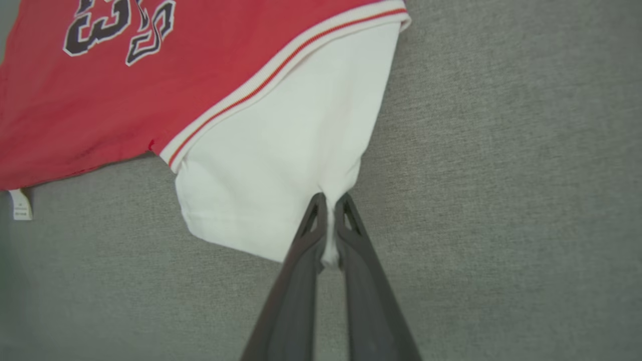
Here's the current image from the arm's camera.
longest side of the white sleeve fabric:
136 mm
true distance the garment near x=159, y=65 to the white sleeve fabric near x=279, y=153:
122 mm
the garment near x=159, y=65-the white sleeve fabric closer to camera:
the white sleeve fabric
